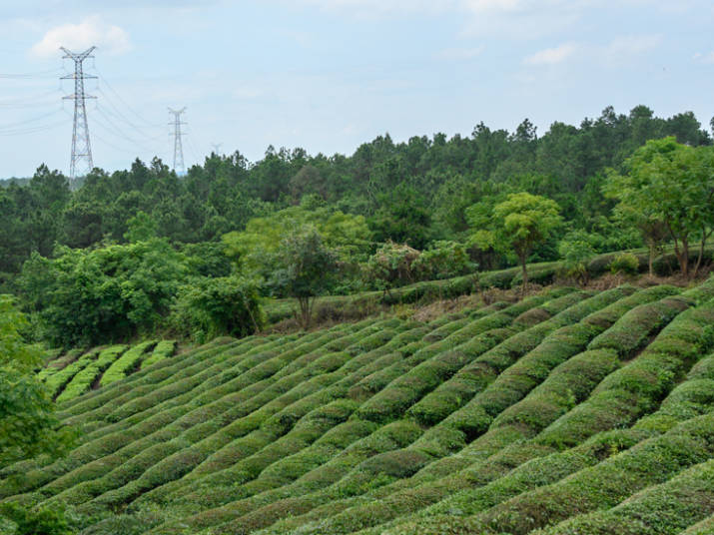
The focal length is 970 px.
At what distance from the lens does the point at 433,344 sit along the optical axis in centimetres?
3579

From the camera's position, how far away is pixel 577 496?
1280 cm

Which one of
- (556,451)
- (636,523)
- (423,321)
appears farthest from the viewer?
(423,321)

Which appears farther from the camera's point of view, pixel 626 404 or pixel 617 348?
pixel 617 348

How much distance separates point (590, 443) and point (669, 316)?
52.7 ft

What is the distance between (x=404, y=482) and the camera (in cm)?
1809

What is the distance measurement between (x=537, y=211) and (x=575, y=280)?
4012 mm

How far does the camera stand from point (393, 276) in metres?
55.7

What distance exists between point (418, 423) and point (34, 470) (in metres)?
12.7

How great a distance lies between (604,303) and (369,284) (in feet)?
67.9

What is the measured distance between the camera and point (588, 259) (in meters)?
48.2

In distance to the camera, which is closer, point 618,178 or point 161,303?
point 618,178

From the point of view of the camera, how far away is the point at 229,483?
24.5 metres

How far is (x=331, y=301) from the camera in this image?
55.0 meters

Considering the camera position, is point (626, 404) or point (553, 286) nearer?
point (626, 404)

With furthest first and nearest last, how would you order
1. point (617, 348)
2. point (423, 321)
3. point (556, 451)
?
point (423, 321), point (617, 348), point (556, 451)

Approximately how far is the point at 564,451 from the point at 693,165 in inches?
983

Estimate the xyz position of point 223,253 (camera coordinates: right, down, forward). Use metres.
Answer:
(-10.49, -1.10, 74.86)

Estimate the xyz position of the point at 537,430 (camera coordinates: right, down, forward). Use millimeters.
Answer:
(4240, 3882, 23574)

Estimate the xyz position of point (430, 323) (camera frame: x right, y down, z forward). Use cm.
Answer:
(307, 242, 4195)

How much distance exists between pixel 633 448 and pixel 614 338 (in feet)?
49.5

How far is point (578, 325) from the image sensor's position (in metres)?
32.4

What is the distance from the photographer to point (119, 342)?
213 ft
